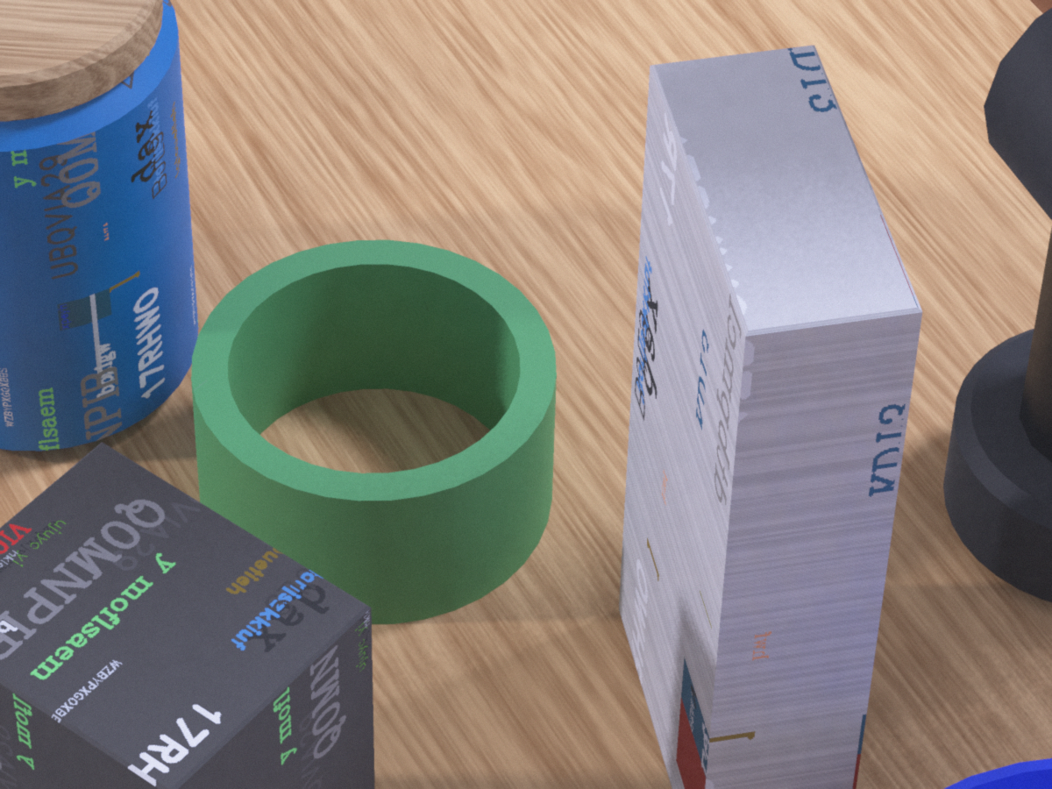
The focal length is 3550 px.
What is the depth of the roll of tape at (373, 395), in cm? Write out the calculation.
Real size ≈ 10.5 cm
Opposite edges: (373, 240), (373, 623)
Apparent size = 623 - 240 = 383 px
Depth = focal length * real size / apparent size = 3550 * 10.5 / 383 = 97.3 cm
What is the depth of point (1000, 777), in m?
0.831
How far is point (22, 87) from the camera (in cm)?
86.9
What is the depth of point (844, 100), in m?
1.070
